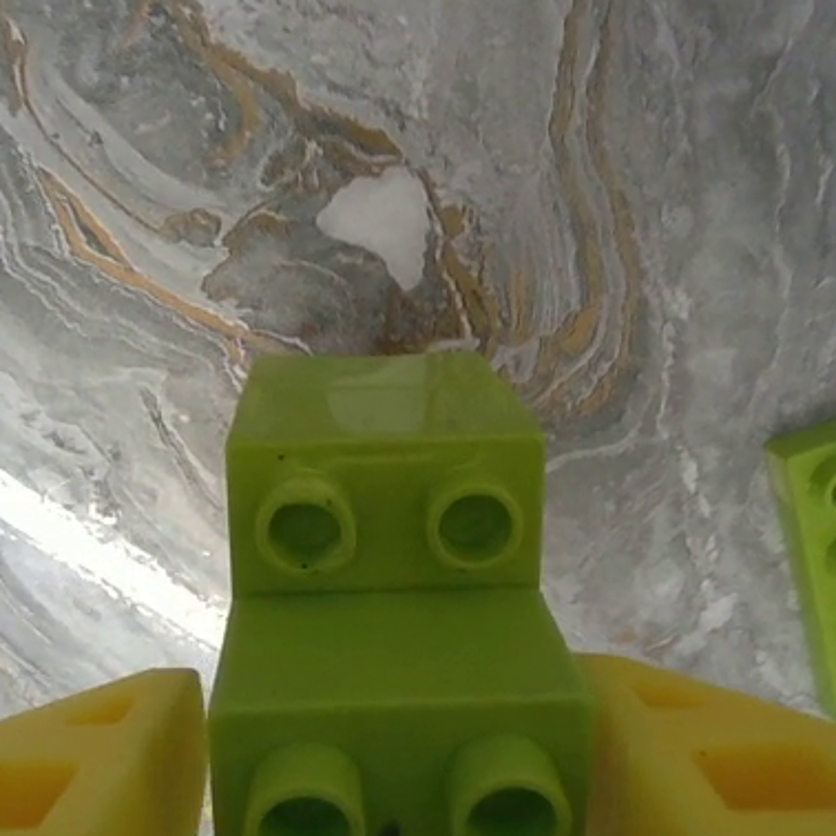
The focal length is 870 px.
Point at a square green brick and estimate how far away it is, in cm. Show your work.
Pixel: (401, 733)
Edges: (211, 746), (589, 746)
Size in the image = 589 − 211 = 378 px
Actual size ≈ 3.3 cm
Depth = focal length × actual size / size in the image = 870 × 3.3 / 378 = 7.6 cm
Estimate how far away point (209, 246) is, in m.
0.15
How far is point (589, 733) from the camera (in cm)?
7.4
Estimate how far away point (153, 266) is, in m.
0.15
